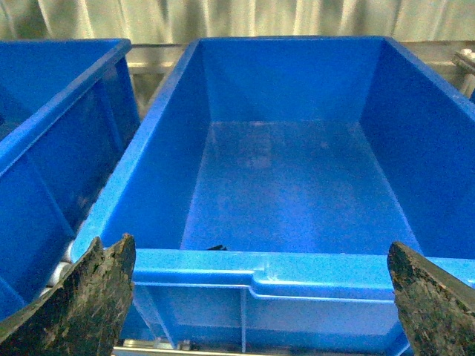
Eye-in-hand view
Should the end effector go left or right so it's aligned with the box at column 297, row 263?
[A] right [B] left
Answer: [A]
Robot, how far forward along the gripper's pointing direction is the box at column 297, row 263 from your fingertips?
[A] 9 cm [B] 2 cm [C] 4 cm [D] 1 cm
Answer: [C]
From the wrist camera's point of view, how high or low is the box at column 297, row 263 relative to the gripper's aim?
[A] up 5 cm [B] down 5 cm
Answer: [B]
